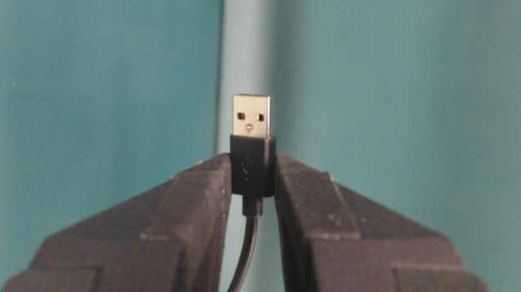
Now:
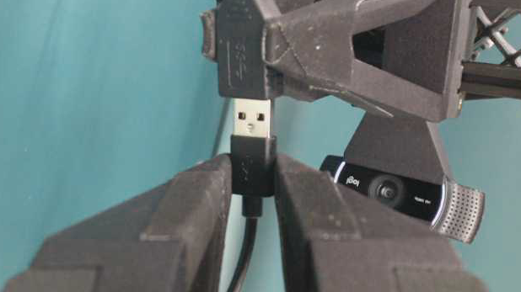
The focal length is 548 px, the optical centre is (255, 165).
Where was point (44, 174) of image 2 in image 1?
out of view
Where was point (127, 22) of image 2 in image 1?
out of view
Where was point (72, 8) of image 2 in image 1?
out of view
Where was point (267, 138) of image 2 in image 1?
moved
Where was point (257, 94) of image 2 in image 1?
moved
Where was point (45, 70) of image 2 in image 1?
out of view
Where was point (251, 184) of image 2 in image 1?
moved
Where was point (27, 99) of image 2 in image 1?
out of view
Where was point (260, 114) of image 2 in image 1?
moved
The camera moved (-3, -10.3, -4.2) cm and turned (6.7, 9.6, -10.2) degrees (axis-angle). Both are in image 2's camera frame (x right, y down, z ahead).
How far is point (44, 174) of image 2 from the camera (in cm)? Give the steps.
Match in image 1: out of view, so can't triangulate
Depth by eye ≈ 35.3 cm
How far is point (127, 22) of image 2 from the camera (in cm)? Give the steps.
Match in image 1: out of view, so can't triangulate
Depth by eye ≈ 38.1 cm
